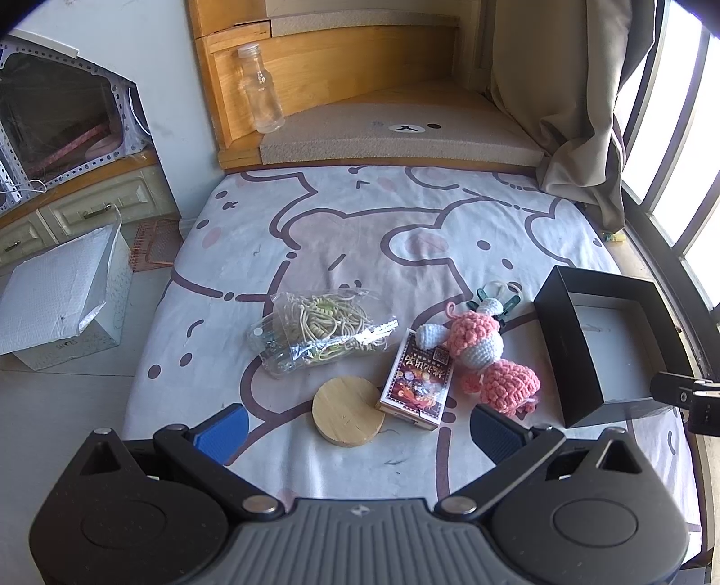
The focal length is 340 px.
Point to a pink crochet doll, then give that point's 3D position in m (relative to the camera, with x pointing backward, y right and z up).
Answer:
(482,356), at (-0.293, 0.113, -0.025)

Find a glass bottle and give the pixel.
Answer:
(261, 97)

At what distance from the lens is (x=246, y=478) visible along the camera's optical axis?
278 millimetres

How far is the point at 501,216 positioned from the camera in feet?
1.614

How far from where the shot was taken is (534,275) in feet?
1.370

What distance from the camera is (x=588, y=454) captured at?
0.069 meters

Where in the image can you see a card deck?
(416, 380)

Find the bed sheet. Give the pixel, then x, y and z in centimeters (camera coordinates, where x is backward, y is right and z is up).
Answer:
(360, 234), at (-45.6, 0.2, 13.1)

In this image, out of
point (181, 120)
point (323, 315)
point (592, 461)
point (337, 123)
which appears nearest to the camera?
point (592, 461)

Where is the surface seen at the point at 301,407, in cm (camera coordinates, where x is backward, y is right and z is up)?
(-31.8, -5.6, -7.6)

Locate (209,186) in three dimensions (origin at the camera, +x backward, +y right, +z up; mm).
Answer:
(-594, -305, 290)

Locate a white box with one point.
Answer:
(59,297)

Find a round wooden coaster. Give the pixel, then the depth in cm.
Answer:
(349, 411), 30.1 cm

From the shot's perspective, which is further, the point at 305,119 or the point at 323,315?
the point at 305,119

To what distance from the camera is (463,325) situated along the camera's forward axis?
304 millimetres

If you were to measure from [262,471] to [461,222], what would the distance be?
43.0cm

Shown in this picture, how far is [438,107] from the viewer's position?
634 mm

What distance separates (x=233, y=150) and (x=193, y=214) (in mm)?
199

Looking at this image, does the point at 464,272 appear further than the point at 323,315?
Yes

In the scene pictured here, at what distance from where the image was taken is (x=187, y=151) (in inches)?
20.46

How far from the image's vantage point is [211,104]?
44.4cm

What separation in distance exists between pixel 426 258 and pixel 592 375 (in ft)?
0.825
